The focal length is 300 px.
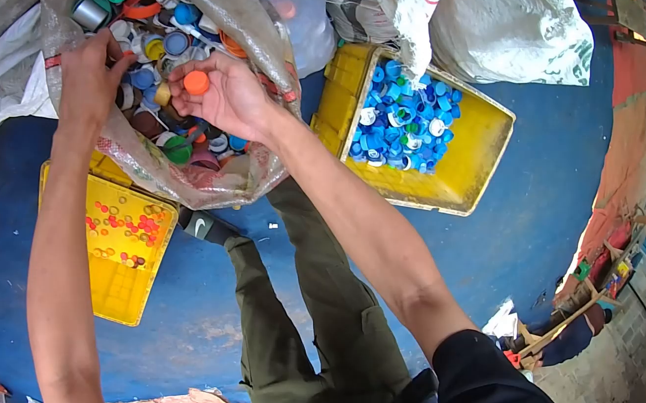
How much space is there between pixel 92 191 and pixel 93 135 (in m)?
0.933

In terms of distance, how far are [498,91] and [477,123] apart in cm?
31.5

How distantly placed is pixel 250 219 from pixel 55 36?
975 mm

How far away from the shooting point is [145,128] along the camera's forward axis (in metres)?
0.390

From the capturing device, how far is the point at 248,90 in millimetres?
312

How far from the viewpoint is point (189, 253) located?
119.1cm

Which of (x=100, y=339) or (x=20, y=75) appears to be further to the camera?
(x=100, y=339)

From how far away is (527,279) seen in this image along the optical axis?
2.193 meters

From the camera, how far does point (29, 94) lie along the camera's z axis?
28.2cm

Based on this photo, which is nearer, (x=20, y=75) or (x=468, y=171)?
(x=20, y=75)

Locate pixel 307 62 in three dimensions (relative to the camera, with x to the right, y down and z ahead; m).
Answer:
(-0.025, -0.336, 0.676)

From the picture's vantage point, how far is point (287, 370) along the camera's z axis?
0.549m

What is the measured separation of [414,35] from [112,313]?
4.117 feet

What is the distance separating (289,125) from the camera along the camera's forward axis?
32.9 centimetres

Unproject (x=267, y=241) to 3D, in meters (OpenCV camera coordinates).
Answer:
(-0.236, 0.170, 1.262)

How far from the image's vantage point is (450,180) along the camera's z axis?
3.963ft

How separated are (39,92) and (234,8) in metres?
0.354

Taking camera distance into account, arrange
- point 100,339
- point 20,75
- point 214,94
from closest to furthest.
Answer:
1. point 214,94
2. point 20,75
3. point 100,339

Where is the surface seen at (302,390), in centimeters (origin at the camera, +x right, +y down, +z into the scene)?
(-2.5, 36.4, 50.4)

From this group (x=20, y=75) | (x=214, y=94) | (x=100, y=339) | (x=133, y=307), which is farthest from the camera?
(x=100, y=339)

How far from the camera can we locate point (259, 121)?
0.331 meters

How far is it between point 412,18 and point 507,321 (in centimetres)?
286.5
